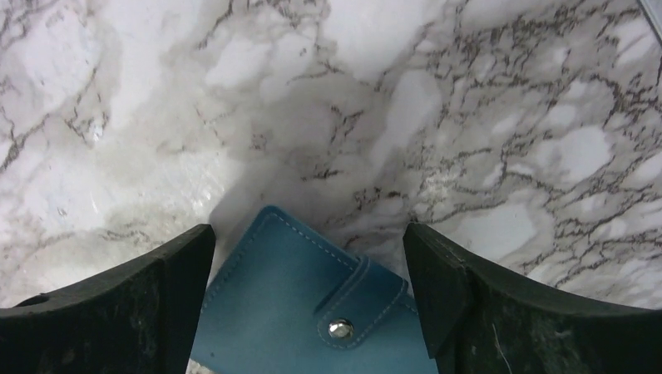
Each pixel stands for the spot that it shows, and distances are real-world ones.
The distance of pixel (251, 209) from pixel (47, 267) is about 9.6 centimeters.
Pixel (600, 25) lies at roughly 13.2 centimeters from the camera.
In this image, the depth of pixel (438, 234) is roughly 13.1 centimeters.
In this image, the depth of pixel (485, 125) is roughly 14.1 centimeters.
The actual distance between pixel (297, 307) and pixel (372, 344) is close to 3.4 centimeters.
